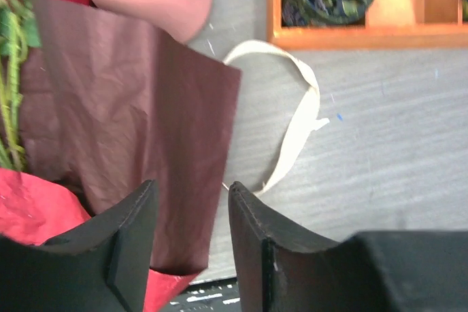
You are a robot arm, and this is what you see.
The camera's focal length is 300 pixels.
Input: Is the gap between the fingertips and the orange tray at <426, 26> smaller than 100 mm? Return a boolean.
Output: False
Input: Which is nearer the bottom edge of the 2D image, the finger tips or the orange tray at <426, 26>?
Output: The finger tips
